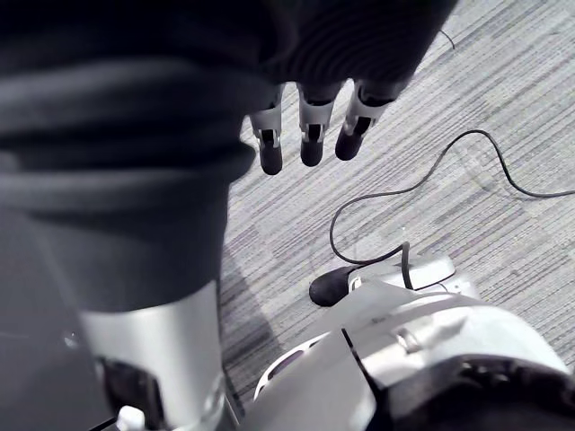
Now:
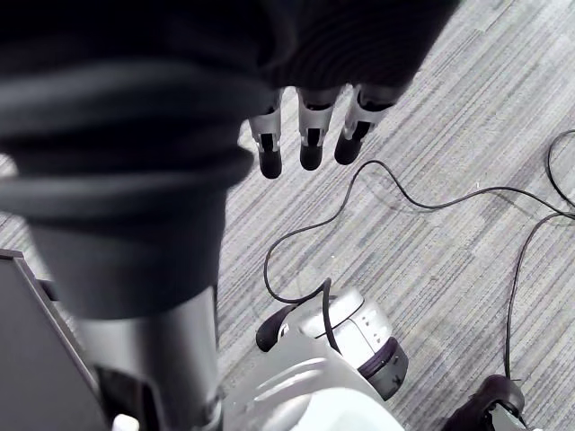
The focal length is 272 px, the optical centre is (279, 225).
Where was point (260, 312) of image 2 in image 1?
[316, 267]
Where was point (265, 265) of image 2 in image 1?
[332, 222]
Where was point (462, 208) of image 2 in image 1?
[570, 203]
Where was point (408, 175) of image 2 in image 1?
[513, 154]
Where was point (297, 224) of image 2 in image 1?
[371, 188]
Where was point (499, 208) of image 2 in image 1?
out of view
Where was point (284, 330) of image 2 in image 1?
[355, 284]
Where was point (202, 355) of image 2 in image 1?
moved
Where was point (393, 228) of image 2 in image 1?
[481, 210]
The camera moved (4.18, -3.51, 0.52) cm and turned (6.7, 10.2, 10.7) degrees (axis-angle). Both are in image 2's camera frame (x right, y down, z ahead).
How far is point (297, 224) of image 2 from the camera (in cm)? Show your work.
Match in image 1: (371, 188)
Lens distortion: small
With the camera's turn undone = (371, 188) rotated by (-6.7, -10.2, -10.7) degrees = (314, 210)
Shift in x = 314 - 297 = 17 px
Pixels from centre = 314 - 279 = 35 px
Depth = (focal length * move right - pixels from centre * move ahead) / shift = (272 * 4.18 - 35 * 0.52) / 17 = (1136.96 - 18.2) / 17 = 1118.76 / 17 = 65.8 cm
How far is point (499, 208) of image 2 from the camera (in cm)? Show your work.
Match in image 1: out of view, so can't triangulate
Depth ~ 59.9 cm
